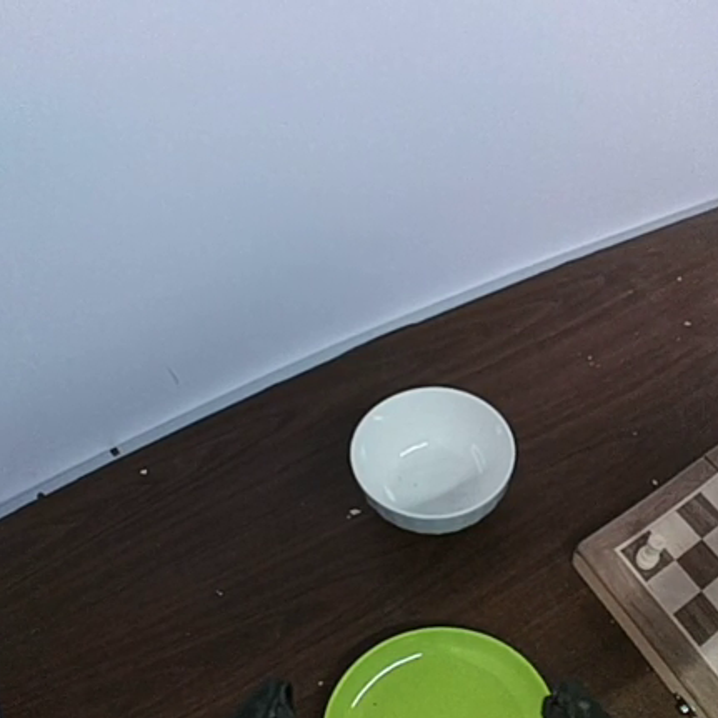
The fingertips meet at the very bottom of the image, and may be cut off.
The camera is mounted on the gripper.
Centering the claw on the round green plate seen at (442, 717) means moving it 15 millimetres right and 228 millimetres down.
The camera sees the round green plate seen at (442, 717) at a depth of 331 millimetres.
